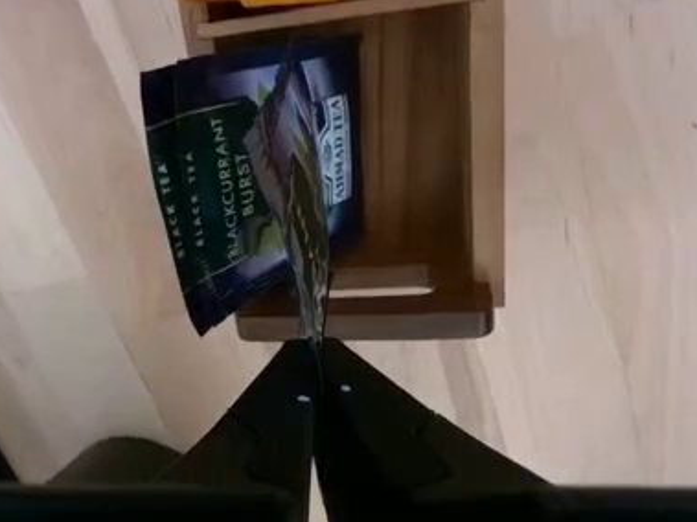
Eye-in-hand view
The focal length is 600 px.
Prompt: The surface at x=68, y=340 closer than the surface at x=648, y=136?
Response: nope

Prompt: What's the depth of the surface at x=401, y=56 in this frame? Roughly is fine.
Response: 19 cm

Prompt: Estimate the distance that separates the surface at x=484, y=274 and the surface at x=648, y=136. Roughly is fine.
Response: 7 cm

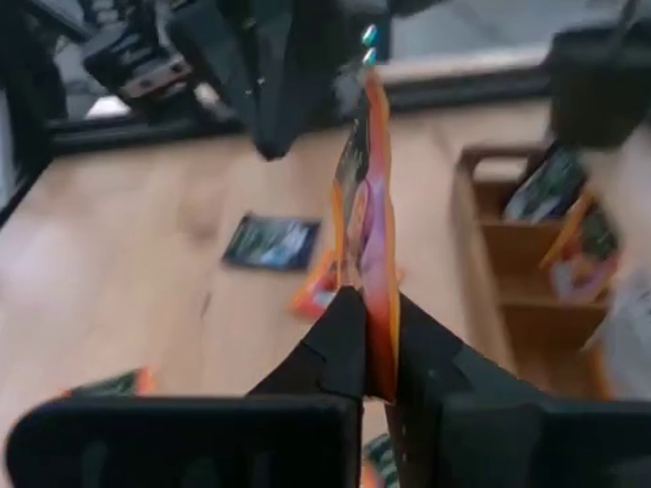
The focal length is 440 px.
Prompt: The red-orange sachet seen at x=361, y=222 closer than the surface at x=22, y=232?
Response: yep

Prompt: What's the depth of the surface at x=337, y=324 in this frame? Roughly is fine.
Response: 9 cm

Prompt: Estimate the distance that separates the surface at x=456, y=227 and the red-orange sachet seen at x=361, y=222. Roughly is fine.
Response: 28 cm

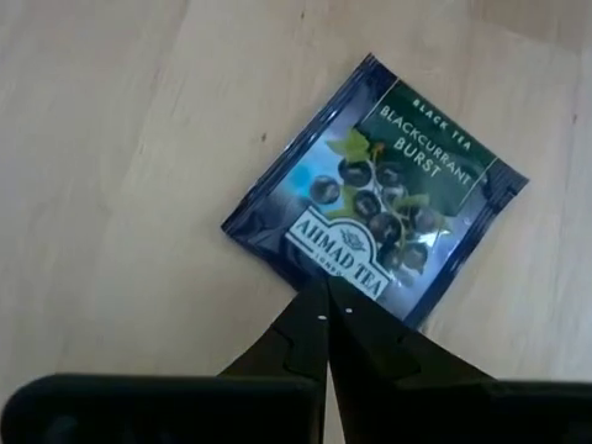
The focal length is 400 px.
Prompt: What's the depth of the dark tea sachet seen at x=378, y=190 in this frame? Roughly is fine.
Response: 12 cm

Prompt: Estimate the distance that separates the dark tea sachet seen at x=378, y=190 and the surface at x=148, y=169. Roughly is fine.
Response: 7 cm

